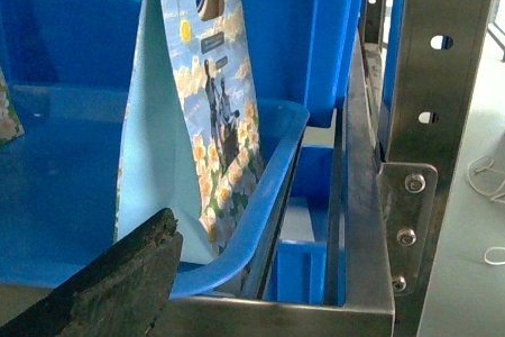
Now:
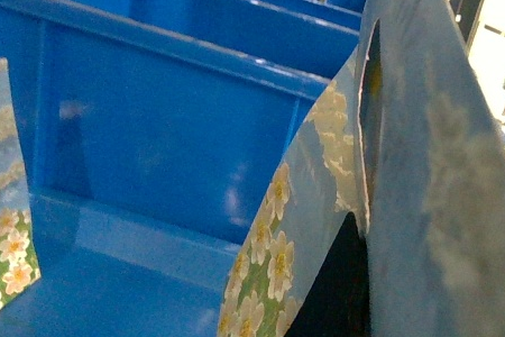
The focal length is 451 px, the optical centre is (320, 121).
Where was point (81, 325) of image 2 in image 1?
[61, 153]
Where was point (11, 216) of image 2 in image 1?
out of view
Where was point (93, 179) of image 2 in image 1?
[55, 58]
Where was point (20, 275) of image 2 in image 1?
[7, 126]
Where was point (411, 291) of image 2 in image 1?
on the gripper
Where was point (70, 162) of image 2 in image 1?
[32, 47]
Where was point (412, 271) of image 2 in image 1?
on the gripper
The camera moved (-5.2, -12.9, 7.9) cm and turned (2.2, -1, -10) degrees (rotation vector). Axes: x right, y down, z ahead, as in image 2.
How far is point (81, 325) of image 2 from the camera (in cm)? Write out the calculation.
In image 1: (61, 153)
Lens distortion: small
Corrected for the turn = (61, 153) rotated by (-2.2, 1, 10) degrees = (68, 125)
Parallax in y = 125 - 325 = -200 px
Pixels from centre = 125 - 121 = 4 px
Depth = (focal length * move down - pixels from centre * move ahead) / parallax = (451 * (-12.9) - 4 * 7.9) / (-200) = (-5817.9 - 31.6) / (-200) = -5849.5 / (-200) = 29.2 cm
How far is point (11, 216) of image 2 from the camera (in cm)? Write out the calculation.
In image 1: out of view, so can't triangulate
Depth: about 28.4 cm
